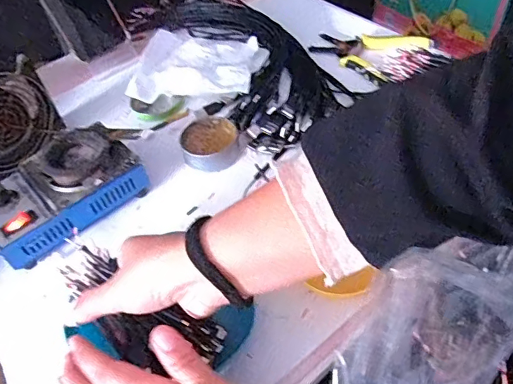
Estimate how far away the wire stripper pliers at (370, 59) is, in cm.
64.5
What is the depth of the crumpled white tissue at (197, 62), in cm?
63.3
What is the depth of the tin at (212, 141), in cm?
53.8
